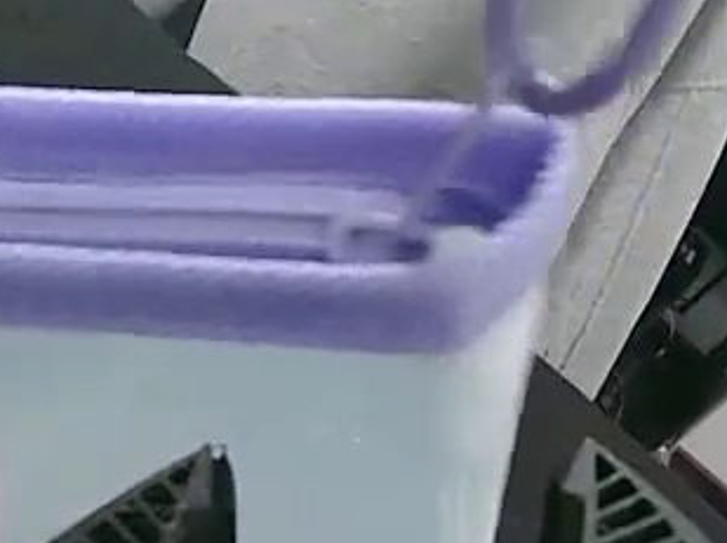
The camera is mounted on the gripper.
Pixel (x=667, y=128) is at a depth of 69.2 cm.
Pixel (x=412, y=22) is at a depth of 68.1 cm.
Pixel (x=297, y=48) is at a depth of 69.6 cm.
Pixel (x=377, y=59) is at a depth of 69.3 cm.
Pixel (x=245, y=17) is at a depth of 69.5 cm.
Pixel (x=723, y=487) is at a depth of 192.0 cm.
